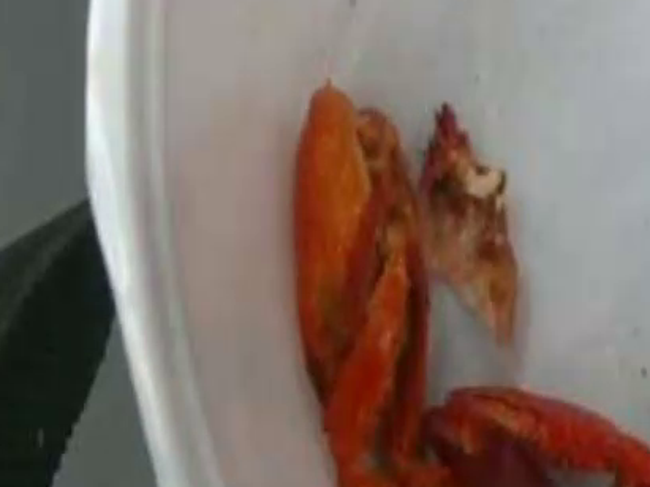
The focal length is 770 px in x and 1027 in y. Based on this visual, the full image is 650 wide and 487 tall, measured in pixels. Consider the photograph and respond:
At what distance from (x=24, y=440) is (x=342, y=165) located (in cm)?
8.1

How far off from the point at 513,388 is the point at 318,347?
0.150 feet

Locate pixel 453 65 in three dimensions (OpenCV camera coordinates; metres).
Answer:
(0.032, -0.033, 0.186)

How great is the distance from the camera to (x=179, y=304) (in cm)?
9.2

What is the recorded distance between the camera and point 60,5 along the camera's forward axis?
18.7cm

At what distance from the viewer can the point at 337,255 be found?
15.7 cm

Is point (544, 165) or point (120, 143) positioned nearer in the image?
point (120, 143)

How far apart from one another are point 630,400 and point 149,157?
0.419 ft

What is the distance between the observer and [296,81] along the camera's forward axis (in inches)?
6.40

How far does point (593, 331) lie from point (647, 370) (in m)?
0.014

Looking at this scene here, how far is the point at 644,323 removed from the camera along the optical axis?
0.582ft

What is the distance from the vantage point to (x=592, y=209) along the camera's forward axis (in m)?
0.182

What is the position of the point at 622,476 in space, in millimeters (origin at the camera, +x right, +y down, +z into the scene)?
(62, 36, 155)

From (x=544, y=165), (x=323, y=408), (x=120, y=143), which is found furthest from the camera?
(x=544, y=165)

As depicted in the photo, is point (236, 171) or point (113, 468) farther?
point (113, 468)

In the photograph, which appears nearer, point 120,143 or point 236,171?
point 120,143

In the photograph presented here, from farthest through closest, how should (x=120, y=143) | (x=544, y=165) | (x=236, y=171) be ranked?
(x=544, y=165) > (x=236, y=171) > (x=120, y=143)

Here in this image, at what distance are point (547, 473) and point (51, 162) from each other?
0.122 meters

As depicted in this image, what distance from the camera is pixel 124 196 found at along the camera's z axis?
0.291 ft

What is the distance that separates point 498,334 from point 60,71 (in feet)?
0.366

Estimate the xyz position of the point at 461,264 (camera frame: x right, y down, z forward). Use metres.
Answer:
(0.031, 0.003, 0.173)

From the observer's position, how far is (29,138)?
0.182 meters

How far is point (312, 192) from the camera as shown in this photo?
0.158 metres
